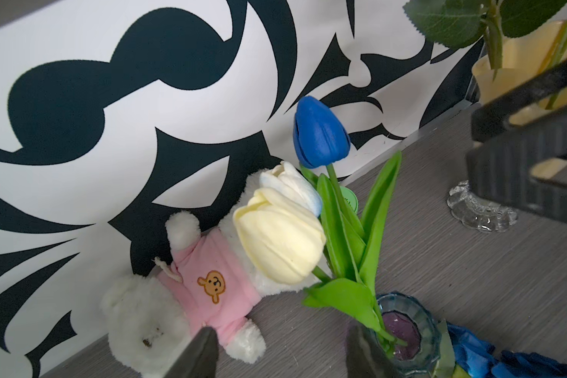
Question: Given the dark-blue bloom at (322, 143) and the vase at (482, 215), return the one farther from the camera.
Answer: vase

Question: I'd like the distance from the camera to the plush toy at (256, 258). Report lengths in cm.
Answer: 11.4

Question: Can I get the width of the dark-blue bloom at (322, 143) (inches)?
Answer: 1.1

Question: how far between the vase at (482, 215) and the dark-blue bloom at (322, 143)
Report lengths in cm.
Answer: 38.6

